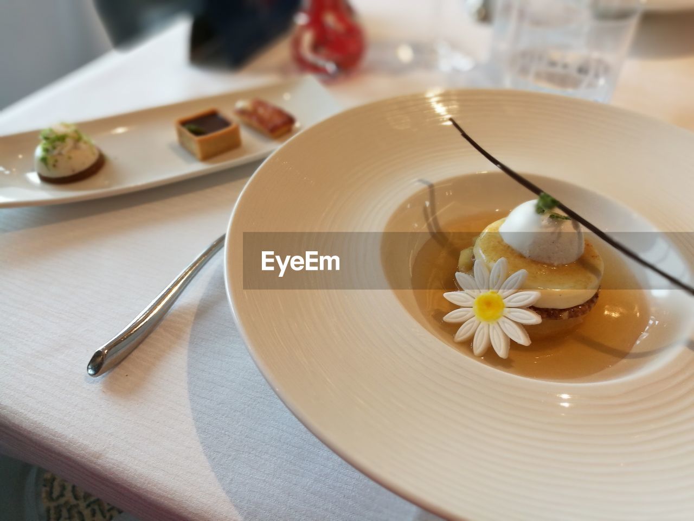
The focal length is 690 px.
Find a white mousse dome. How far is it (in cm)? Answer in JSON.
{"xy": [543, 235], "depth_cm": 27.7}
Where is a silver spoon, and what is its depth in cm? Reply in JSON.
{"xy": [148, 317], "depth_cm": 26.8}
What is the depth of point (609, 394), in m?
0.226
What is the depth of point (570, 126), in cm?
33.2
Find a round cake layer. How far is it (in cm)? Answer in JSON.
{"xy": [545, 274], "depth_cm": 28.3}
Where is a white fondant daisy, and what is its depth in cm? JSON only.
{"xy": [492, 307], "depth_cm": 26.7}
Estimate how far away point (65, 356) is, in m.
0.260
